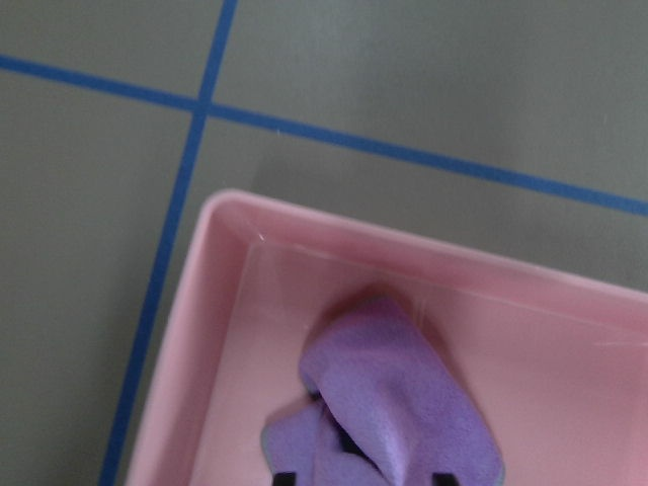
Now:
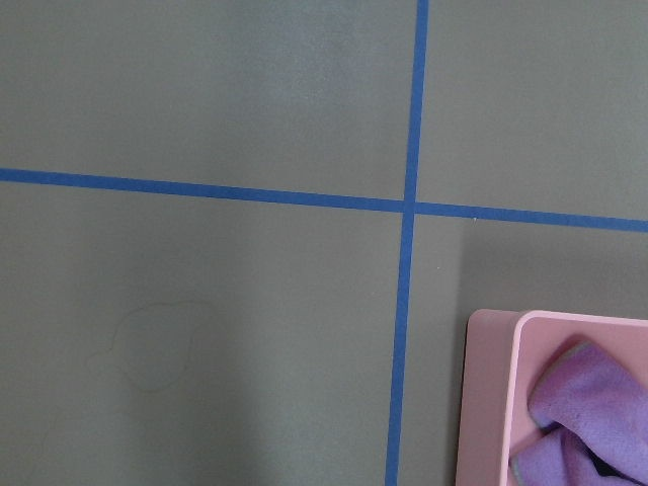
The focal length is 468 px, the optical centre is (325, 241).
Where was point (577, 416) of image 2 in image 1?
[325, 369]
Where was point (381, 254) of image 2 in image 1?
[158, 155]
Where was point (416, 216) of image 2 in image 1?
[208, 118]
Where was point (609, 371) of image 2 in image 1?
[393, 329]
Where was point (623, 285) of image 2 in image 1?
[446, 239]
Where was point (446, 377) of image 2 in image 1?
hidden
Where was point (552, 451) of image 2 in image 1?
[308, 420]
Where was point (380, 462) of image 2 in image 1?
[106, 396]
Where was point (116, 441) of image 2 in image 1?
out of view
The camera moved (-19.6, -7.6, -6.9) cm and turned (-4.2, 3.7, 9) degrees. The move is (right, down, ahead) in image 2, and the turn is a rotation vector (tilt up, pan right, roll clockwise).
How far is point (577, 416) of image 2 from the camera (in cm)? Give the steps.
Match in image 1: (325, 369)
Lens distortion: small
Corrected for the turn = (325, 369) rotated by (4.2, -3.7, -9) degrees = (312, 334)
Shift in x = 312 - 577 = -265 px
Pixels from centre = 312 - 325 = -13 px
Depth = (focal length * move right - pixels from centre * move ahead) / shift = (468 * (-19.6) - (-13) * (-6.9)) / (-265) = (-9172.8 - 89.7) / (-265) = -9262.5 / (-265) = 35.0 cm
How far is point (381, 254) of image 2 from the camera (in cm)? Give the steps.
Match in image 1: (158, 155)
Lens distortion: small
Corrected for the turn = (158, 155) rotated by (4.2, -3.7, -9) degrees = (106, 147)
Shift in x = 106 - 381 = -275 px
Pixels from centre = 106 - 325 = -219 px
Depth = (focal length * move right - pixels from centre * move ahead) / shift = (468 * (-19.6) - (-219) * (-6.9)) / (-275) = (-9172.8 - 1511.1) / (-275) = -10683.9 / (-275) = 38.9 cm
